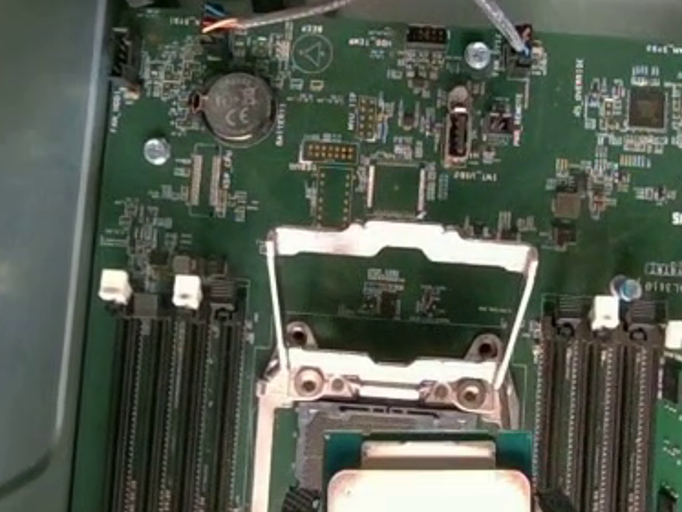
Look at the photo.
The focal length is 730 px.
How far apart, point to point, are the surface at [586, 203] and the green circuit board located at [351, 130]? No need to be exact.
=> I'd say 7 cm.
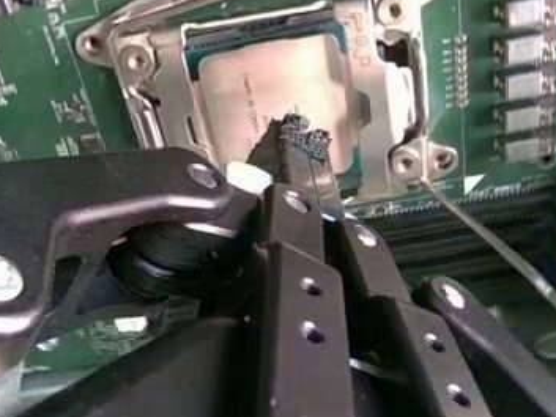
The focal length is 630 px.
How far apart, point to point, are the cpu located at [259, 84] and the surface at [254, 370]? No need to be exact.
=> I'd say 11 cm.
